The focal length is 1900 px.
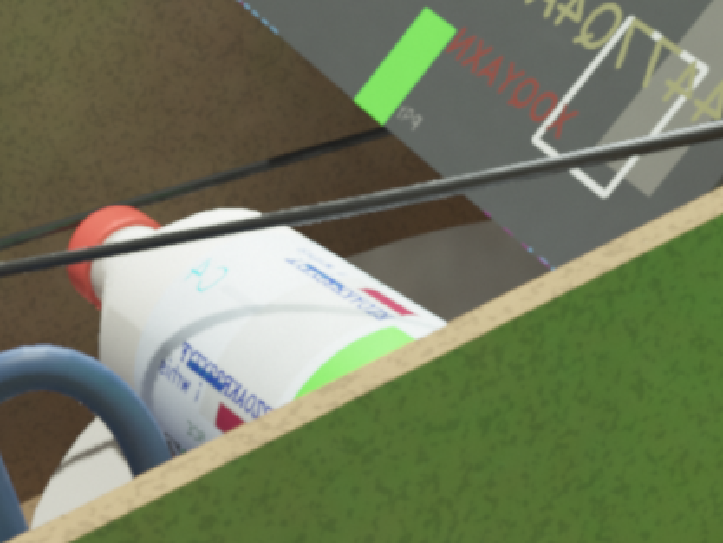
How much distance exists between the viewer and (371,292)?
449mm

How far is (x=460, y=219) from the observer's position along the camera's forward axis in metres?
0.69

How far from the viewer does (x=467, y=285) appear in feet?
1.97

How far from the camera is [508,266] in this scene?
596 mm

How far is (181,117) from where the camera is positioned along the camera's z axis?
61.4cm

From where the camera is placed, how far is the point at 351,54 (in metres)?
0.51

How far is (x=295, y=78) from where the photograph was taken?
0.63 m

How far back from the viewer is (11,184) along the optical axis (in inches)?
23.22

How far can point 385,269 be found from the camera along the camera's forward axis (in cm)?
61.7
